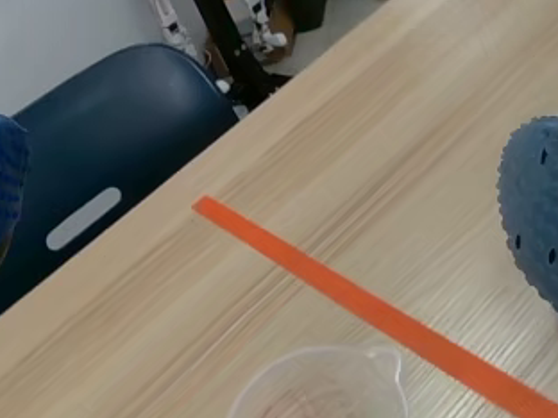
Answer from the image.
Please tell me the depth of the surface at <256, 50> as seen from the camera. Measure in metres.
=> 2.226m.
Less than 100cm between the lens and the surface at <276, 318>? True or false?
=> True.
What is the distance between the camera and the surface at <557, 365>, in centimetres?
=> 42.6cm.
